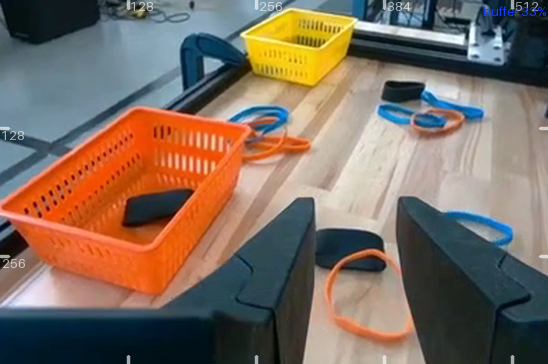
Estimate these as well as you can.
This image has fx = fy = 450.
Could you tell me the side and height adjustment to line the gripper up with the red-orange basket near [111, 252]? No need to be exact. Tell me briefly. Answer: 13cm left and 10cm down in the gripper's frame.
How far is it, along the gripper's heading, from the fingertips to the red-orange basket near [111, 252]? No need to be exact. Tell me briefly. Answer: About 13cm, forward only.
